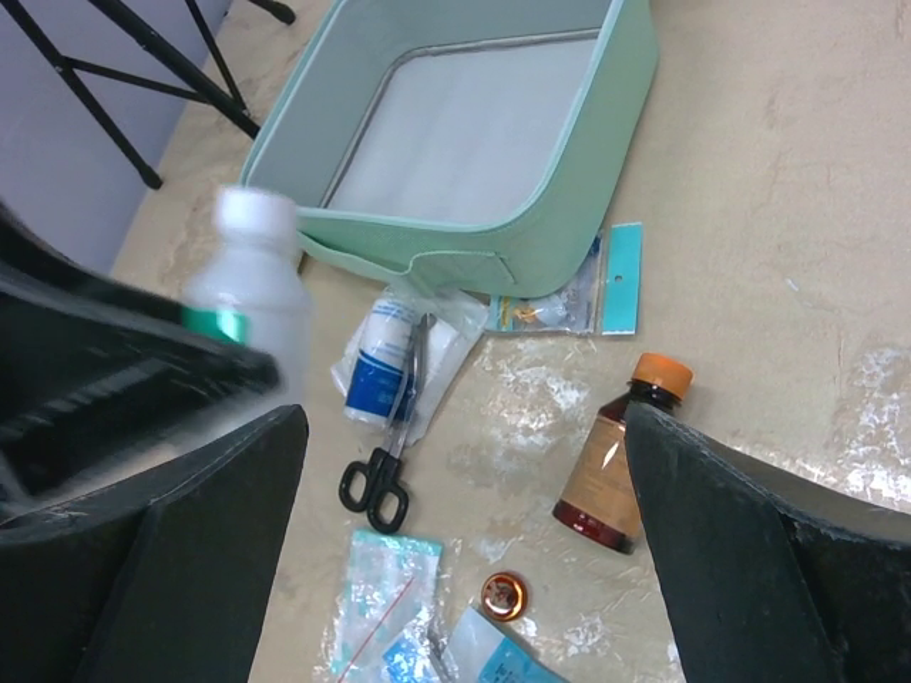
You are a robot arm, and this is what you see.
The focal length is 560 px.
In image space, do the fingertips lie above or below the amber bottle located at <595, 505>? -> Above
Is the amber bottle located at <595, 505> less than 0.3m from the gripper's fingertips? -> Yes
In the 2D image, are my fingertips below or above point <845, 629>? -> Above
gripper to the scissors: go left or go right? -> Left
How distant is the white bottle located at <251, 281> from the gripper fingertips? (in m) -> 0.096m
